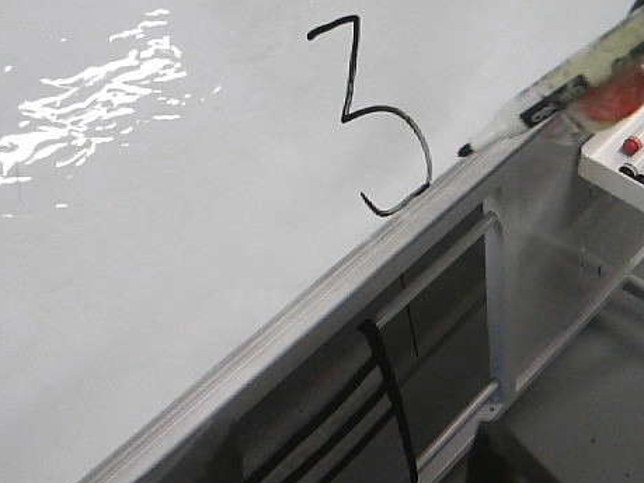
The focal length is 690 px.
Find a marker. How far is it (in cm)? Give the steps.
Pixel: (598, 61)
Edge pixels: (575, 52), (597, 84)
Span in the image = sqrt((597 - 575)^2 + (84 - 52)^2) = 39 px
True span ≈ 1.5 cm
Depth = focal length * true span / span in the image = 690 * 1.5 / 39 = 26.5 cm
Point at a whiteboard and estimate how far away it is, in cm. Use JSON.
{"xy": [136, 170], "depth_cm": 32.2}
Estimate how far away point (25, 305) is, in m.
0.303
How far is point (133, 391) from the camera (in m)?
0.331
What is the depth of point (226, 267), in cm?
34.8
